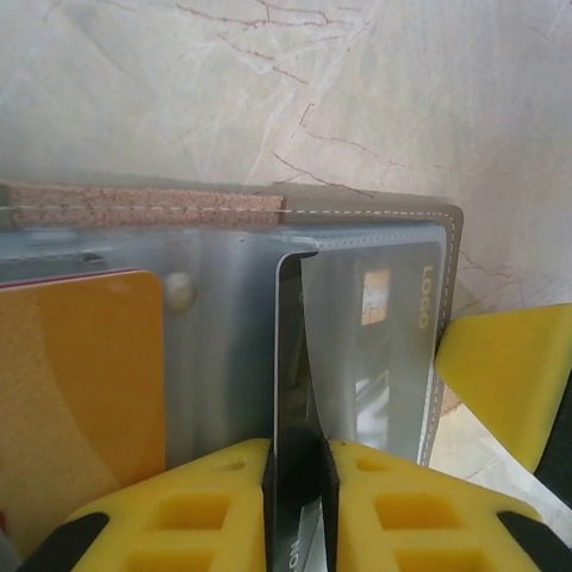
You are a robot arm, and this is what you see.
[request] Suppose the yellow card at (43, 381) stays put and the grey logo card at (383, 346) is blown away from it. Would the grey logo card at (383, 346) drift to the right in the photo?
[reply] Yes
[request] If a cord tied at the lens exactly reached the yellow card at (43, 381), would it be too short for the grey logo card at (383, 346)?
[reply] Yes
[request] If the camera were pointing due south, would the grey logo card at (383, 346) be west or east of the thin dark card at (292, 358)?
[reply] West
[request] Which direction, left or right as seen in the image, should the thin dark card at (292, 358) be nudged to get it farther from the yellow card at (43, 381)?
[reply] Right
